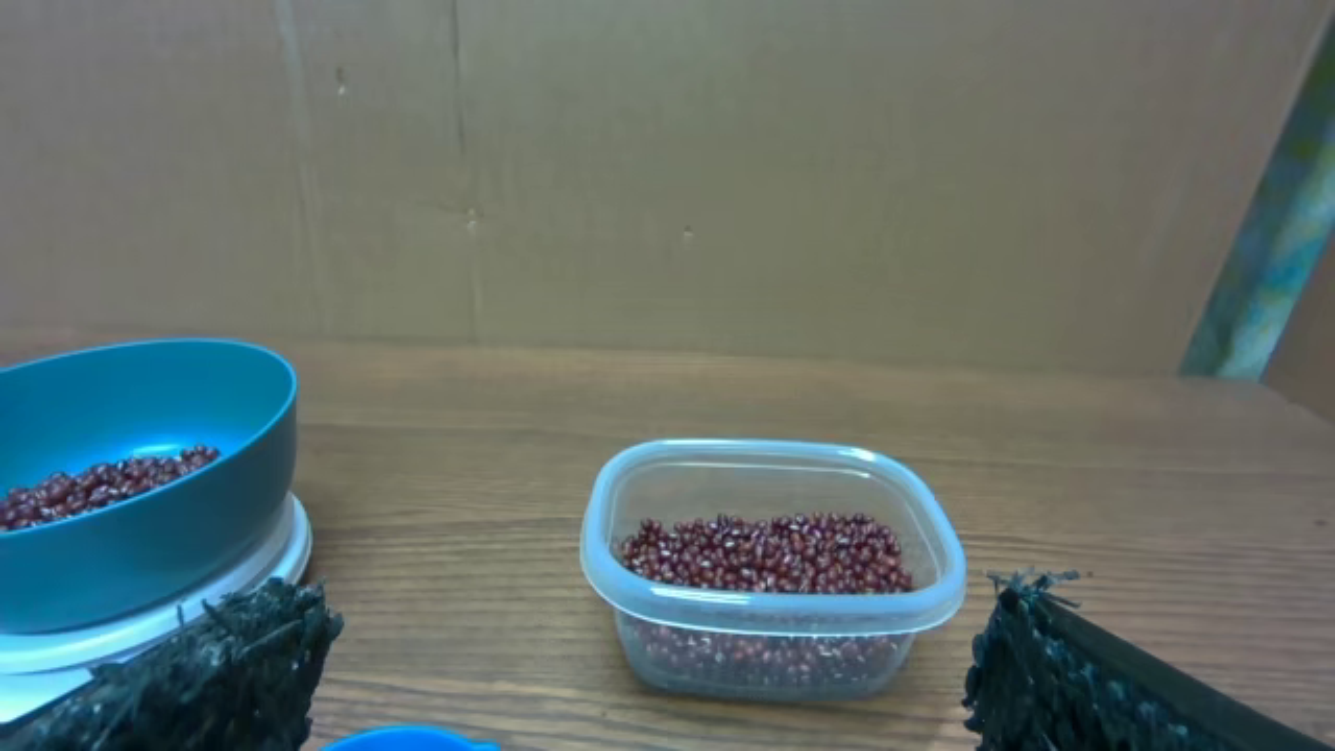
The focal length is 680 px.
The span of the bowl seen at (716, 643) from edge to edge is 15.0 centimeters.
